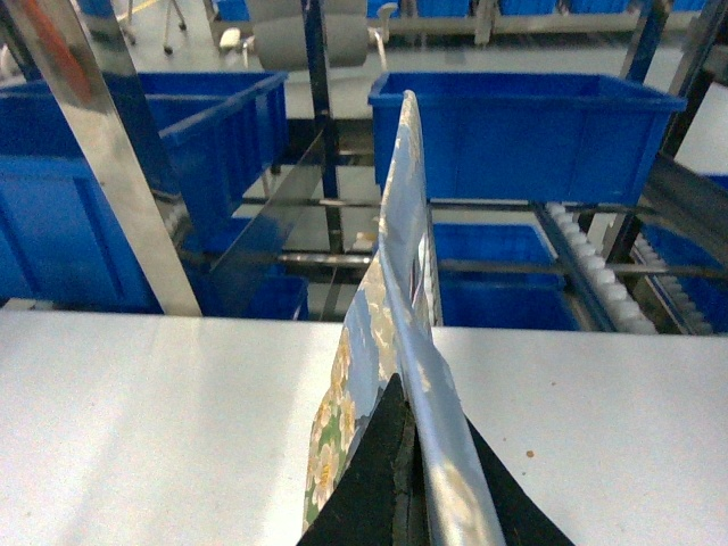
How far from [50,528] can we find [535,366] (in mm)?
354

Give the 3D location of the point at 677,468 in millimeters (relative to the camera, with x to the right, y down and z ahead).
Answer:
(202, 125, 304)

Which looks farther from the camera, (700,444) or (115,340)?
(115,340)

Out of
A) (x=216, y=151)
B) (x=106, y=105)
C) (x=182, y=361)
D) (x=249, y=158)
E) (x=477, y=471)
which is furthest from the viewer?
(x=249, y=158)

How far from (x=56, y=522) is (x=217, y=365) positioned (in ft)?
0.464

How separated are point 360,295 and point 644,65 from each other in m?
1.001

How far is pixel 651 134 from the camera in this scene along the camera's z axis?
69.6 cm

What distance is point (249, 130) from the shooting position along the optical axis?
79.5 cm

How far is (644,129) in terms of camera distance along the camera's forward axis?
691mm

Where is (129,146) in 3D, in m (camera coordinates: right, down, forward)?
(-0.164, -0.090, 0.303)

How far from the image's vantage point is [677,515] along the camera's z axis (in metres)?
0.283

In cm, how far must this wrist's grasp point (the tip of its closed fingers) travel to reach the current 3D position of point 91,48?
28.4

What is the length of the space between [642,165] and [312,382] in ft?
2.143

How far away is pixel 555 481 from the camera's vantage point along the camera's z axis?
299 millimetres

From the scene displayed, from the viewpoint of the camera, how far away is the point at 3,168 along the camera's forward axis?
41.5 centimetres

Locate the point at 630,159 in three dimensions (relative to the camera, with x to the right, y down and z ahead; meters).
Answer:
(0.403, -0.192, 0.718)

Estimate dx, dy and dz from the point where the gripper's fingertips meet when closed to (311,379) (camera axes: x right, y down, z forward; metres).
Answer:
(-0.059, 0.055, 0.261)

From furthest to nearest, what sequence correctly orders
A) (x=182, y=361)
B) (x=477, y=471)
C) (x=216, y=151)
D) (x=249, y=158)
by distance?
(x=249, y=158) → (x=216, y=151) → (x=182, y=361) → (x=477, y=471)

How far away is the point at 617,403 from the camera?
33.9cm

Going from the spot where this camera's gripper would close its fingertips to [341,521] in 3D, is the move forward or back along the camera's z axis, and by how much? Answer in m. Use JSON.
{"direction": "back", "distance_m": 0.040}

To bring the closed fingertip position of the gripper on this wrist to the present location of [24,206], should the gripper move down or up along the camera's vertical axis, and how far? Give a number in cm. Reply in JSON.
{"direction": "up", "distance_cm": 9.6}

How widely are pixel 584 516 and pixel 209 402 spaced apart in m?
0.271

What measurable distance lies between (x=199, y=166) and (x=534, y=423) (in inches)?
20.02

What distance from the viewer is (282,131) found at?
988 mm

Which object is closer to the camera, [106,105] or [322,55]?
[106,105]

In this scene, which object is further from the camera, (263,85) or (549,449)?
(263,85)

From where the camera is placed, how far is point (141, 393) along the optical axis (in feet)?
1.180
